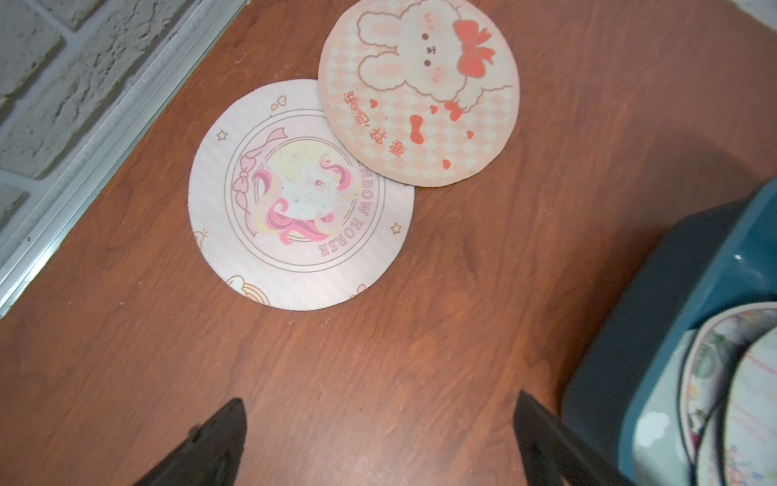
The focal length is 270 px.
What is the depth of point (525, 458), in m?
0.087
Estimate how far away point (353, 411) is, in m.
0.203
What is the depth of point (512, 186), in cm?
23.5
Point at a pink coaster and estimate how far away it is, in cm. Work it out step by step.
Location: (419, 71)
Edges: (320, 93), (519, 93)
Size in pixels = 519 - 320 = 199 px
True size ~ 17.6 cm
Depth = focal length * true size / size in pixels = 270 * 17.6 / 199 = 23.9 cm
